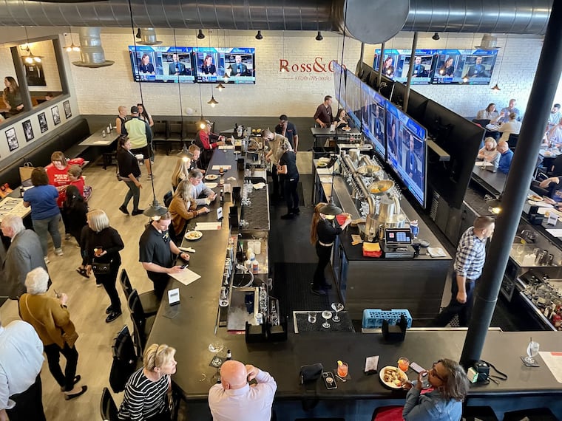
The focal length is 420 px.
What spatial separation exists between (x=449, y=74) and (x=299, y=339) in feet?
34.7

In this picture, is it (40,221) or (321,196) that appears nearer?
(40,221)

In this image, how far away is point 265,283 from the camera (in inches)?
189

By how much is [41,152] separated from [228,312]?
7.44 metres

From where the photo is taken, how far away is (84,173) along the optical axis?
10.3m

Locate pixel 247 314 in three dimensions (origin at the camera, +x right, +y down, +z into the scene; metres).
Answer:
(-0.34, 1.05, 4.20)

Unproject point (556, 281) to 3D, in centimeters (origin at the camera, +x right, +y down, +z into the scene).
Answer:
(361, 93, 545)

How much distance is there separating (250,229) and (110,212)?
13.0 ft

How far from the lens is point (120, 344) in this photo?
369 cm

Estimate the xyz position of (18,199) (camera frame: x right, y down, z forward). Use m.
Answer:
(-4.37, -0.19, 6.93)

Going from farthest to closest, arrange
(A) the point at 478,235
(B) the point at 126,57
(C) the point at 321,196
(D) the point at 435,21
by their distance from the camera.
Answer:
(B) the point at 126,57
(C) the point at 321,196
(D) the point at 435,21
(A) the point at 478,235

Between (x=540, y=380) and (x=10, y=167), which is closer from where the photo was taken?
(x=540, y=380)

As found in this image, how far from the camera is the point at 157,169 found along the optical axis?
35.3 feet

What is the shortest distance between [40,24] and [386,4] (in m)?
4.49

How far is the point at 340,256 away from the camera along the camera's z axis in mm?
5969

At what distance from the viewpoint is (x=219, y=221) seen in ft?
19.7

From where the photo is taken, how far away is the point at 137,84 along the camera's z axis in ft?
38.7

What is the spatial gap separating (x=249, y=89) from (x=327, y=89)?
224 centimetres

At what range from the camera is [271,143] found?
8.51 m

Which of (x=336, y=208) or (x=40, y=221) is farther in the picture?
(x=40, y=221)

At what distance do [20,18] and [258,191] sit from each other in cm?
410

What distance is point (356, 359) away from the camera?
354cm

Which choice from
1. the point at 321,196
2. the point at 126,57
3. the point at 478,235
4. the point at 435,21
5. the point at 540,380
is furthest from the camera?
the point at 126,57
